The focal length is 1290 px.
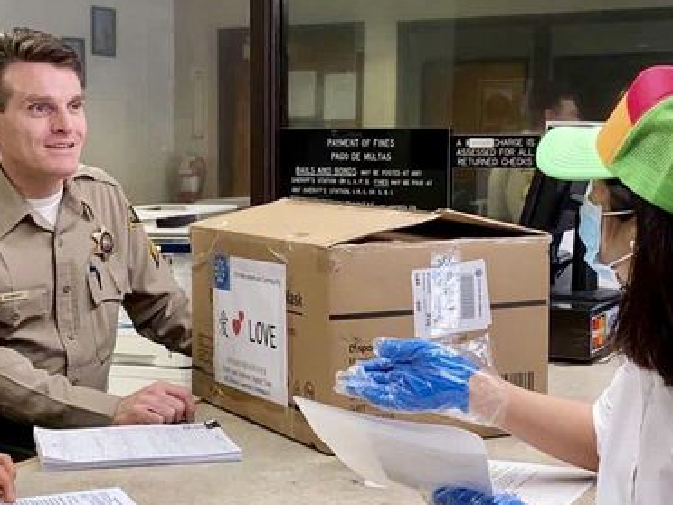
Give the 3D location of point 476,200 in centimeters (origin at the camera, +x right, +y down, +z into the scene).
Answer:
(41, -15, 379)

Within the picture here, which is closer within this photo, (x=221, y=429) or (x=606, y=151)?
(x=606, y=151)

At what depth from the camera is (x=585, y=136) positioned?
2.12 m

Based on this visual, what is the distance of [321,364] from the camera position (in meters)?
2.13

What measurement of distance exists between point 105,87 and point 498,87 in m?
1.39

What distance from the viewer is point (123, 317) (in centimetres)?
399

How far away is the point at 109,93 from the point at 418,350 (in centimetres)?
258

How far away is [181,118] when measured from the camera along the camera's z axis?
13.7 ft

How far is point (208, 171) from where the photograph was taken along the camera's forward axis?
4.13 meters

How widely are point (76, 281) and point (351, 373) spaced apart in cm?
99

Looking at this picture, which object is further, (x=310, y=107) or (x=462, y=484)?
(x=310, y=107)

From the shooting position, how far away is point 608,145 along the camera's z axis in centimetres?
154

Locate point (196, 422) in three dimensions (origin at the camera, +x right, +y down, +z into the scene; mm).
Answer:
(-260, 315, 2369)

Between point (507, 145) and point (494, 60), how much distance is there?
0.25 meters

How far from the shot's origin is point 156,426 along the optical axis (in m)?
2.32

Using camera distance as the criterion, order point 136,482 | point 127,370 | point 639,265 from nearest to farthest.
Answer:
point 639,265, point 136,482, point 127,370

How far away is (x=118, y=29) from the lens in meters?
4.27

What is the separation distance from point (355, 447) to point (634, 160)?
1.65 feet

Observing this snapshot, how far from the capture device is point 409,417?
2.16 metres

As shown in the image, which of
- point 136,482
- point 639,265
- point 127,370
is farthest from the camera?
point 127,370

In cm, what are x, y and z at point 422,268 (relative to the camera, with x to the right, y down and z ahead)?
(14, 3, 214)

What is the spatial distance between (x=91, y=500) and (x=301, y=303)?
50 cm

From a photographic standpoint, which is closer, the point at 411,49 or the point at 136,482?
the point at 136,482
